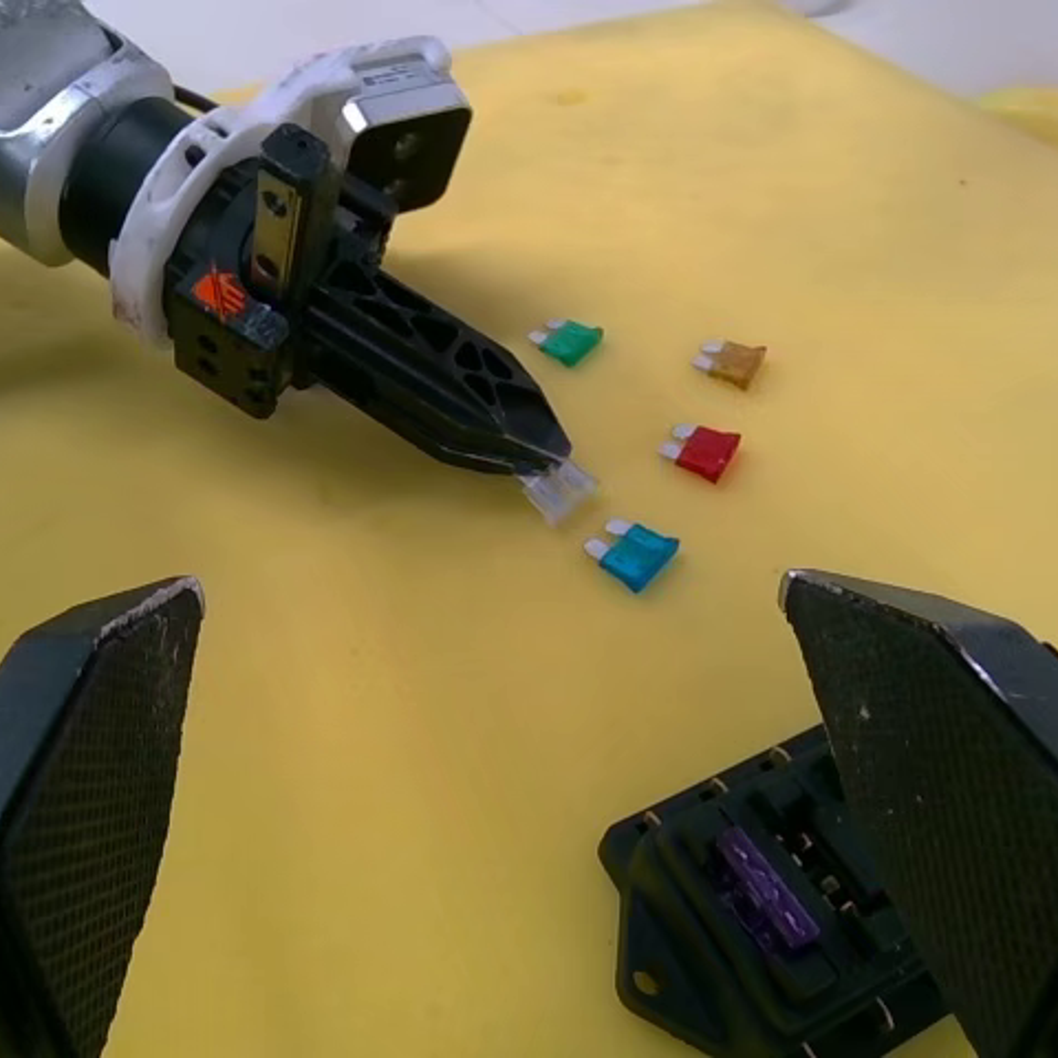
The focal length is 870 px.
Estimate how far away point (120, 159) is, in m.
0.224
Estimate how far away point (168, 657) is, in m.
0.092
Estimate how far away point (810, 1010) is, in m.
0.138
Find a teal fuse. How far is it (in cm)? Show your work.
Pixel: (633, 556)
Opposite edges: (607, 529), (662, 572)
Apparent size = √((662 − 607)² + (572 − 529)²) = 70 px
Actual size ≈ 1.9 cm
Distance from the camera = focal length × actual size / apparent size = 870 × 1.9 / 70 = 23.6 cm
